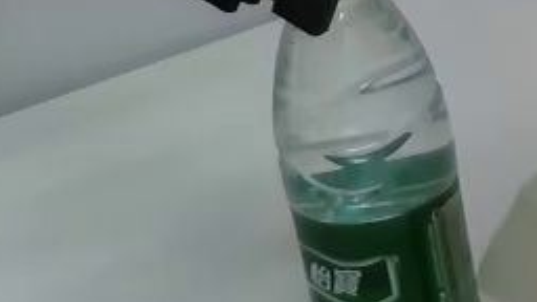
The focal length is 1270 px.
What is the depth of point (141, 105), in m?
0.839
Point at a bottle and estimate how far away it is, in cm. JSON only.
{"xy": [359, 110], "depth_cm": 41.6}
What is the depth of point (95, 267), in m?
0.645
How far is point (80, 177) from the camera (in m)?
0.754
